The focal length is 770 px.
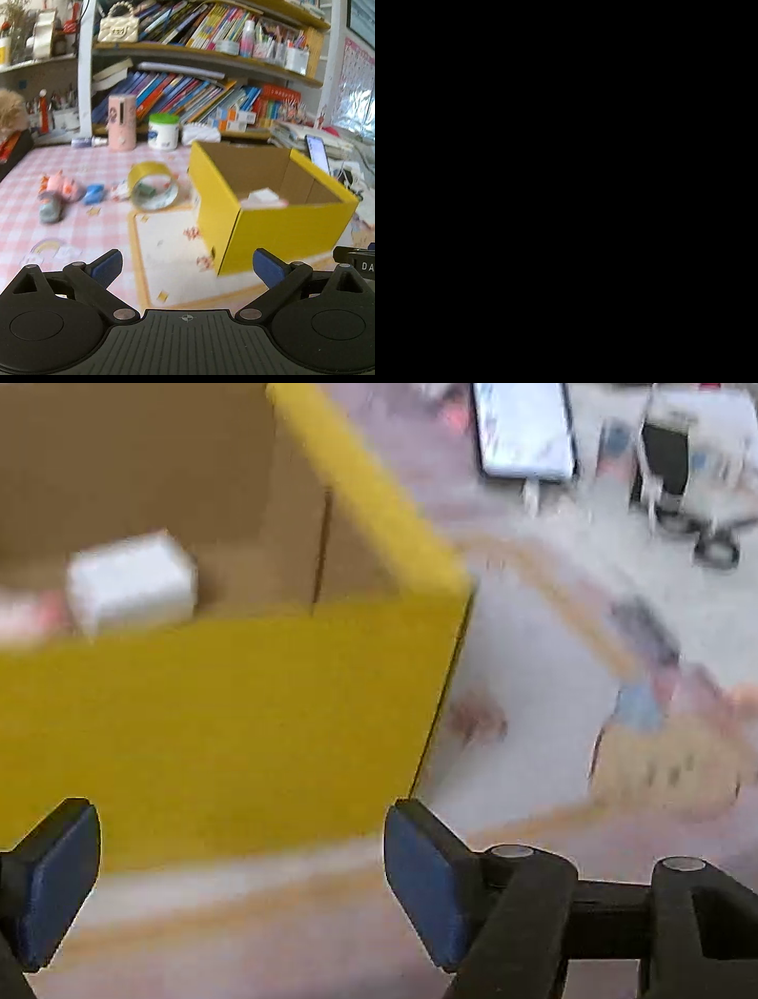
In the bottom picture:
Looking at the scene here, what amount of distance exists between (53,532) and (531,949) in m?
0.383

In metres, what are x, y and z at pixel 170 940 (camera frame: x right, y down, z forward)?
(-0.070, 0.088, 0.260)

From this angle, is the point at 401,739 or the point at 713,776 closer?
the point at 401,739

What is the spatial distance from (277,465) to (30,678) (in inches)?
9.24

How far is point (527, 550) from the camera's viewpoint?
492mm

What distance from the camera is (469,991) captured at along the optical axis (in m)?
0.069

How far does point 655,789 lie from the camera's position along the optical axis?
35.6cm

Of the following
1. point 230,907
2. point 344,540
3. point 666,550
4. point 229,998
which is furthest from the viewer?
point 666,550

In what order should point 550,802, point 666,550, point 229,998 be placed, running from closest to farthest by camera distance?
point 229,998
point 550,802
point 666,550

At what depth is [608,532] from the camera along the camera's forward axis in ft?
1.686

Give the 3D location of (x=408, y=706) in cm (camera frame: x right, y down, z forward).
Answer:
(1.0, 0.5, 25.6)

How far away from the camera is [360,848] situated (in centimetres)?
30.3

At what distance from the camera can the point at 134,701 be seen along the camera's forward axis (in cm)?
21.4

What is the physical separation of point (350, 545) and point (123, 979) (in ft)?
0.595

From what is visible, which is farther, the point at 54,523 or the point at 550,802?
the point at 54,523

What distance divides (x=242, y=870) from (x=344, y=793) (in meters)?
0.049

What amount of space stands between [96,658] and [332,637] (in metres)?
0.067

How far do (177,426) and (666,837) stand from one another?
31.0 cm

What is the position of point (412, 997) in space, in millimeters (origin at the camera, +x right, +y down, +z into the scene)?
(15, 109, 268)

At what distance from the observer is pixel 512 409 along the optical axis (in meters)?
0.528

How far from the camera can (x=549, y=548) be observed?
0.496 meters

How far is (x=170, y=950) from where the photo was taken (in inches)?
10.10
